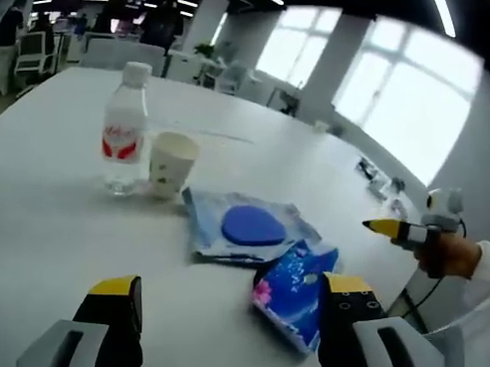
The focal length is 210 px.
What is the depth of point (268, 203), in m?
0.379
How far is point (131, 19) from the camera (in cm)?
213.5
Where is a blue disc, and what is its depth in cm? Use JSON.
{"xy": [249, 226], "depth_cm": 31.0}
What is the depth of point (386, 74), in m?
1.742
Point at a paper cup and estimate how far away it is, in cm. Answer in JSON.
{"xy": [167, 162], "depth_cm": 26.1}
